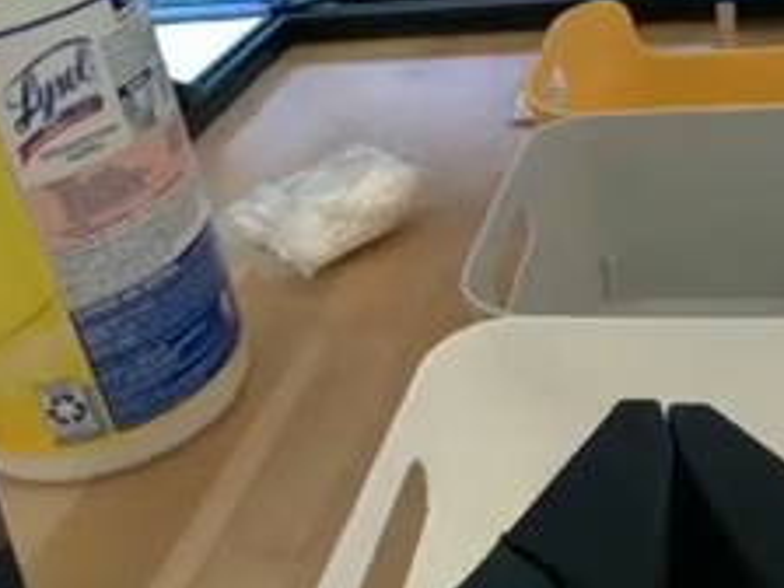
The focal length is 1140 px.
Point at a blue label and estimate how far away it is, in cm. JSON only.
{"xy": [159, 334], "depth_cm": 39.4}
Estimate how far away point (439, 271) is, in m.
0.50
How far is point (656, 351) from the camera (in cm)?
29.3
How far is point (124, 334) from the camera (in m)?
0.38
